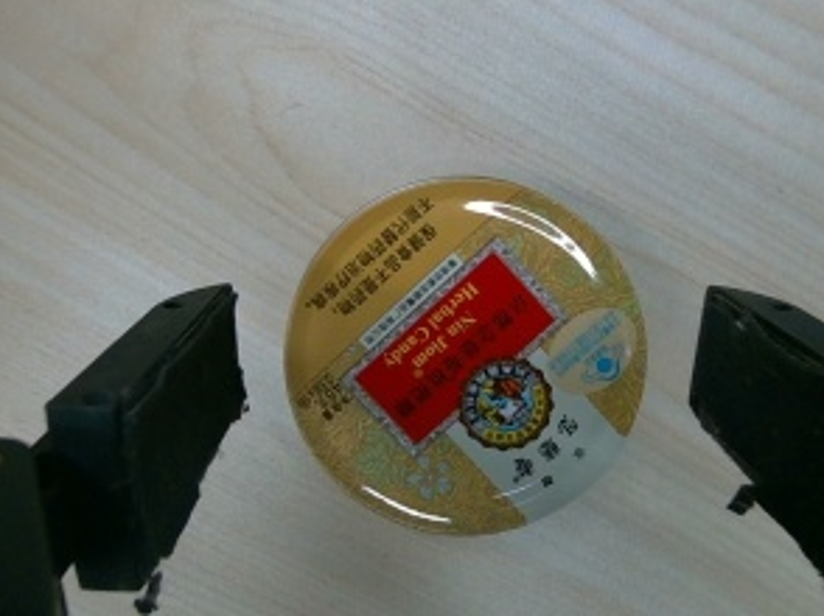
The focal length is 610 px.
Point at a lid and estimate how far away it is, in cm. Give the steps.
Location: (466, 348)
Opposite edges: (287, 357), (643, 357)
Apparent span = 643 - 287 = 356 px
Real span ≈ 6.8 cm
Depth = focal length × real span / apparent span = 610 × 6.8 / 356 = 11.7 cm
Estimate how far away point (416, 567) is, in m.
0.143
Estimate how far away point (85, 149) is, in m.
0.136
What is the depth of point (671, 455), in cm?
14.3
